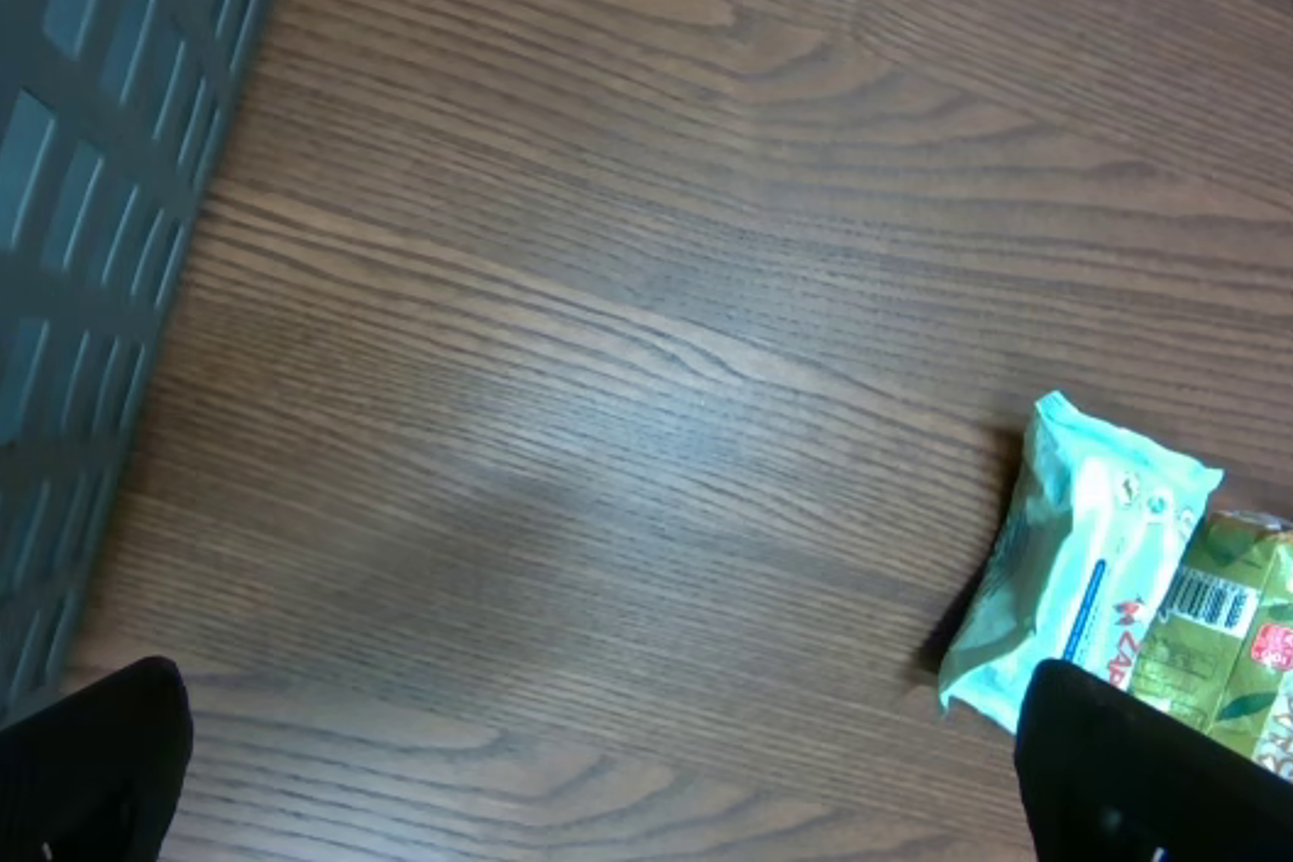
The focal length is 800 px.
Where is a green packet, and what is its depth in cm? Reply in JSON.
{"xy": [1252, 667], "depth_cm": 29.2}
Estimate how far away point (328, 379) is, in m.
0.281
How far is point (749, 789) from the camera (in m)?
0.301
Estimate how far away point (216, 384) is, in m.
0.276
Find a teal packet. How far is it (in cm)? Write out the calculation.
Position in the image: (1110, 494)
Endpoints: (1001, 723), (1132, 434)
Size in pixels = √((1132 - 1001)² + (723 - 434)²) = 317 px
Real size ≈ 11.8 cm
Depth = focal length · real size / size in pixels = 800 · 11.8 / 317 = 29.8 cm
